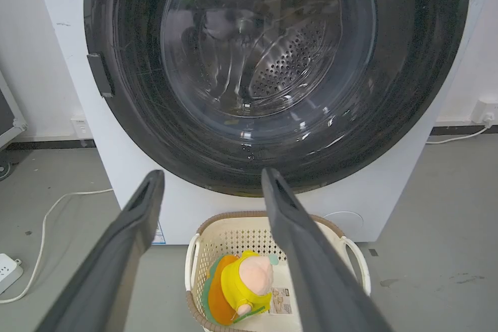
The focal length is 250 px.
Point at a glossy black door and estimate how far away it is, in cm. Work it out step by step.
Position in the image: (136, 113)
Edges: (99, 92), (442, 92)
Size in pixels = 442 - 99 = 343 px
Real size ~ 48.6 cm
Distance from the camera = focal length * real size / size in pixels = 250 * 48.6 / 343 = 35.4 cm
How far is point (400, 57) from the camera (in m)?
0.320
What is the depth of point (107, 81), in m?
0.347
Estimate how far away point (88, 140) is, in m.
1.117
